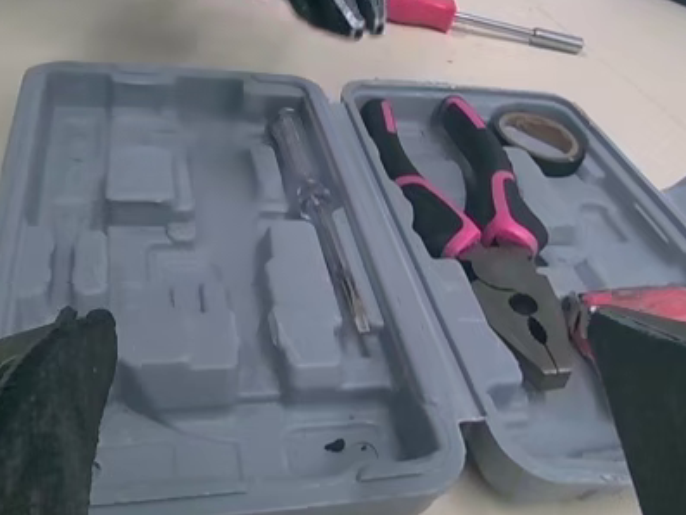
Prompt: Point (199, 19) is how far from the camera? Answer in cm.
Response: Point (199, 19) sits about 37.5 centimetres away.

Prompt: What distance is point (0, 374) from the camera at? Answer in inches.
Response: Approximately 2.7 inches.

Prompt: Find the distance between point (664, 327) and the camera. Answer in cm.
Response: It's roughly 8.7 centimetres from the lens.

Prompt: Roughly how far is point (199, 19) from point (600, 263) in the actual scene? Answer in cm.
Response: Roughly 24.9 centimetres in a straight line.

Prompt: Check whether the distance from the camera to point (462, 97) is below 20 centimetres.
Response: no

